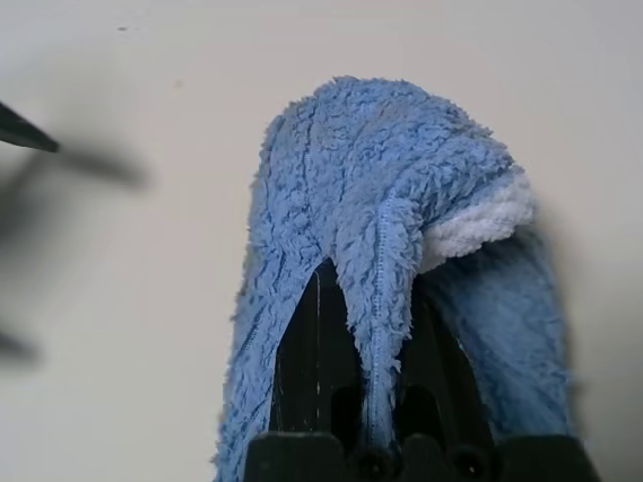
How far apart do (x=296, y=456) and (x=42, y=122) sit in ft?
0.77

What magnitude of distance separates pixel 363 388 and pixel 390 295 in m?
0.02

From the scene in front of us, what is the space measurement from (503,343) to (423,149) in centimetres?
5.5

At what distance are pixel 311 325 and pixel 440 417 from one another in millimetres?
32

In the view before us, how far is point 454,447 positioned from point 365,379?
0.069 ft

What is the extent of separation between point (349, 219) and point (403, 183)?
0.01 m

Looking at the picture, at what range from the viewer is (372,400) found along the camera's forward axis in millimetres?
80

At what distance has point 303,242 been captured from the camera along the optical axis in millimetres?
122

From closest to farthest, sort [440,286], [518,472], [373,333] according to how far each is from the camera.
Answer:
[518,472], [373,333], [440,286]

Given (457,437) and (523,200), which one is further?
(523,200)

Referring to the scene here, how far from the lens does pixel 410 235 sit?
0.306 ft

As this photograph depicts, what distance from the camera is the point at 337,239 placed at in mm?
104

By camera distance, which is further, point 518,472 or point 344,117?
point 344,117

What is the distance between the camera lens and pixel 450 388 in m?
0.08

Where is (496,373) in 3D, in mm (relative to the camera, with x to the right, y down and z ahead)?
(44, 34, 112)

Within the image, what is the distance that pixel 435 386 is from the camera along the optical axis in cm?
7.6

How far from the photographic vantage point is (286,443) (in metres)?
0.06

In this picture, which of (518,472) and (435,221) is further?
(435,221)

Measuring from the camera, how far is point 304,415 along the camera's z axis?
0.243 feet

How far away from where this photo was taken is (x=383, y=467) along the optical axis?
6.2 cm

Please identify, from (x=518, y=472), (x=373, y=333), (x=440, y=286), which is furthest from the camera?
(x=440, y=286)

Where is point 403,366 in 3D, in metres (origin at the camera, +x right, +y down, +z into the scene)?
(0.015, 0.023, 0.081)

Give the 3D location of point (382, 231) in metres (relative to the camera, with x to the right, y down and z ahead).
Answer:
(0.013, -0.002, 0.094)
